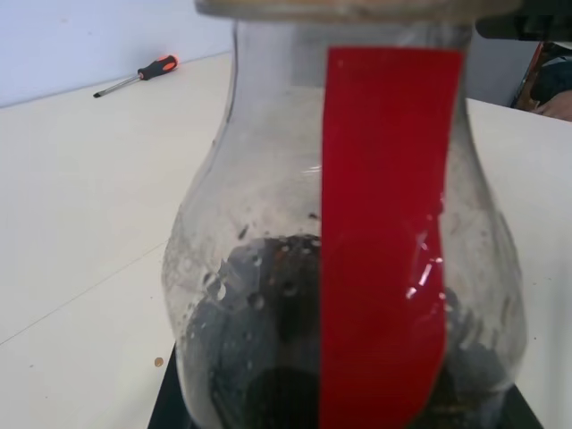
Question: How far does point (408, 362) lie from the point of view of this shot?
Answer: 6.3 cm

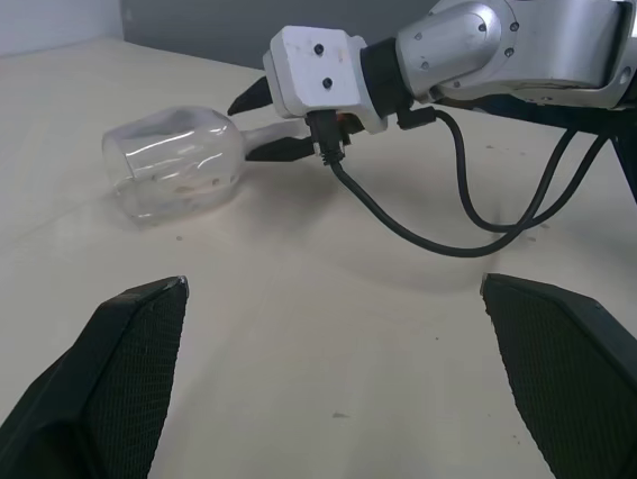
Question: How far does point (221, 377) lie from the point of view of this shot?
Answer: 21.1 cm

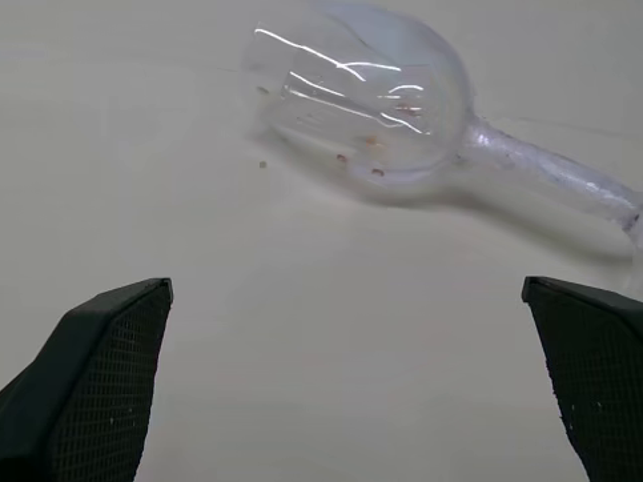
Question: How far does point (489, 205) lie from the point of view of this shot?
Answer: 22.5 cm

